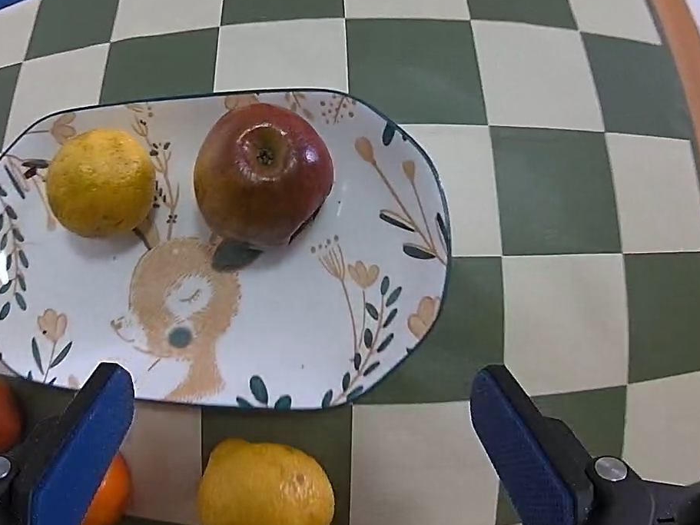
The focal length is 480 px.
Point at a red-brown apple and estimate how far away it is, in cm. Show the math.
Pixel: (263, 174)
Endpoints: (210, 230), (307, 122)
Size in pixels = sqrt((307 - 210)^2 + (230 - 122)^2) = 145 px
True size: about 6.2 cm
Depth = focal length * true size / size in pixels = 480 * 6.2 / 145 = 20.5 cm
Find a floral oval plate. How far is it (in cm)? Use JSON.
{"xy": [304, 333], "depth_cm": 22.7}
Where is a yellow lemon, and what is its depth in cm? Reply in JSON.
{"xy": [266, 503], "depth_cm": 17.2}
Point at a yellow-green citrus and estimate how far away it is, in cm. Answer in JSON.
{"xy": [102, 181], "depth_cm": 20.4}
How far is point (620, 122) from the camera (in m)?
0.237
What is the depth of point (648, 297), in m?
0.217
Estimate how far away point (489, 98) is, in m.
0.249
